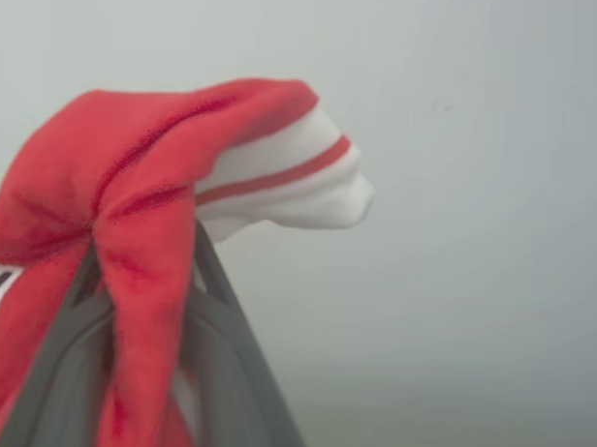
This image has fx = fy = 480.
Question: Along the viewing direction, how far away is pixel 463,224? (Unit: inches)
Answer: About 22.2 in

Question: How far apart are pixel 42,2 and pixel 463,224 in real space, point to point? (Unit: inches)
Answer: About 21.0 in

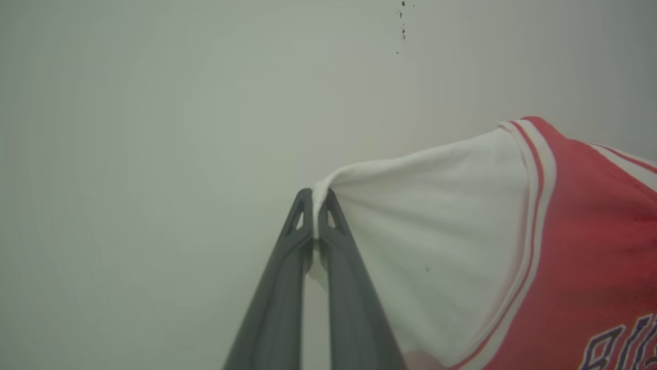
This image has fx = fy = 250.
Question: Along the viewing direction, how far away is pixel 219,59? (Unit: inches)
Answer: About 12.1 in

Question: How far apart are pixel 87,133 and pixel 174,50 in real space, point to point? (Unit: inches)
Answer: About 5.7 in

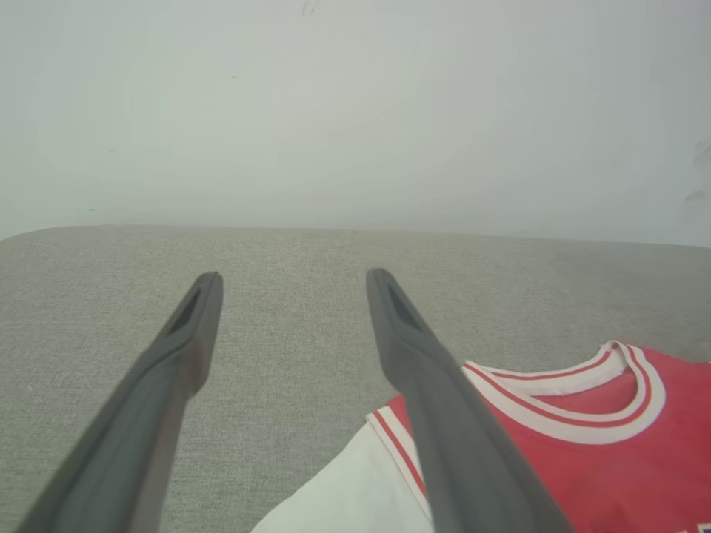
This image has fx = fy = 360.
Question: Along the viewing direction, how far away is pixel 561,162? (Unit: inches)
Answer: About 25.9 in

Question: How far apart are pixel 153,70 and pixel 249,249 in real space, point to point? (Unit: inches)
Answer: About 13.0 in

